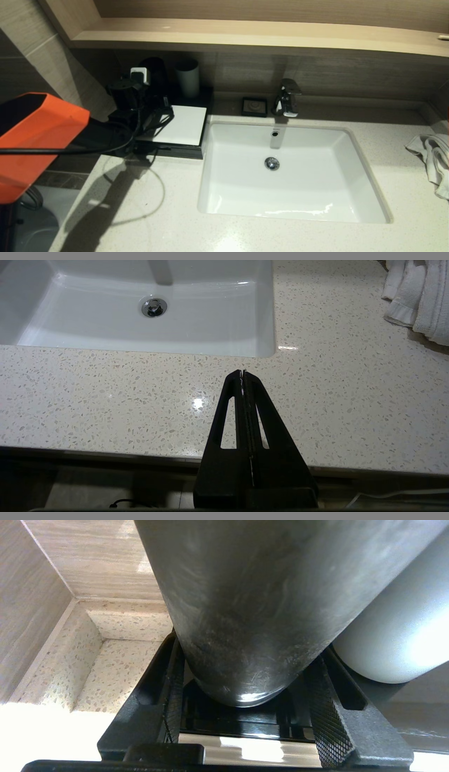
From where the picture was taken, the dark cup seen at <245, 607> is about 5.6 cm away.
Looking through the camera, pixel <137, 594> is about 20.5 cm away.
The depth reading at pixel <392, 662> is 12.4 cm.
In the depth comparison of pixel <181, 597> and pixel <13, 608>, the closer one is pixel <181, 597>.
